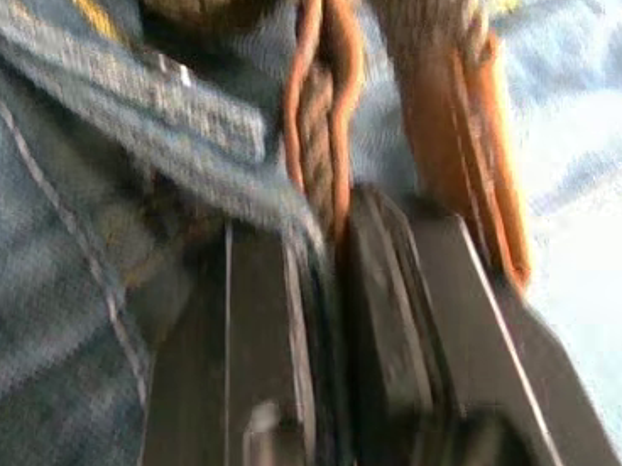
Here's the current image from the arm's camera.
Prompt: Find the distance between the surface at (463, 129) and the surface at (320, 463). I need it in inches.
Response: 1.8 inches

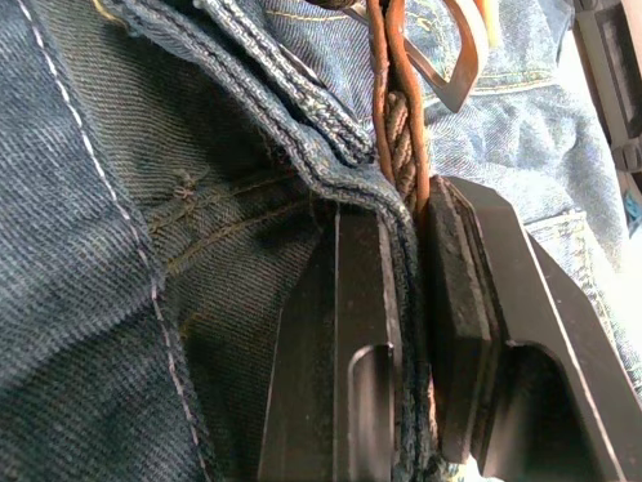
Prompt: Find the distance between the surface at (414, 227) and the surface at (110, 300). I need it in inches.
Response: 1.8 inches

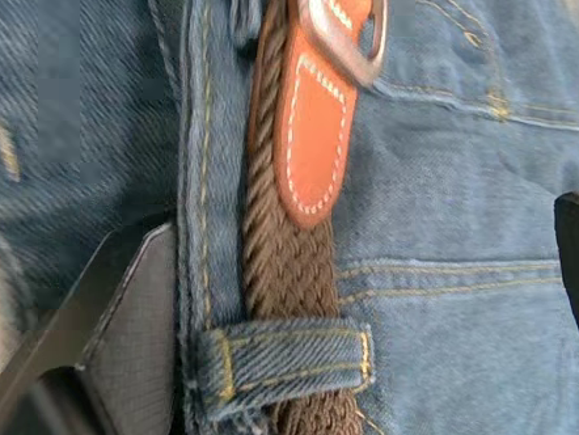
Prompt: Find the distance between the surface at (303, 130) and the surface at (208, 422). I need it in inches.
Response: 2.1 inches

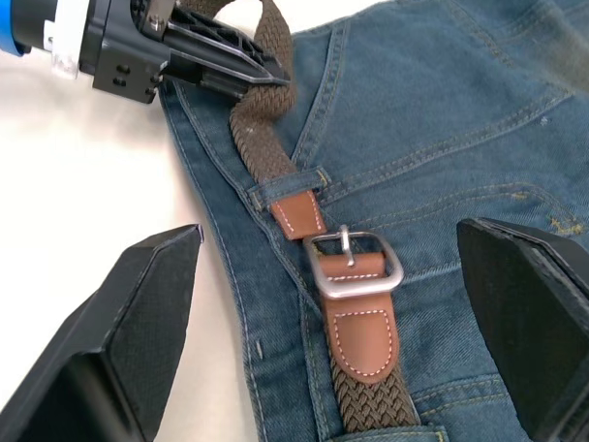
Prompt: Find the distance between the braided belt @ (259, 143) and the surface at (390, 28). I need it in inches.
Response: 6.2 inches

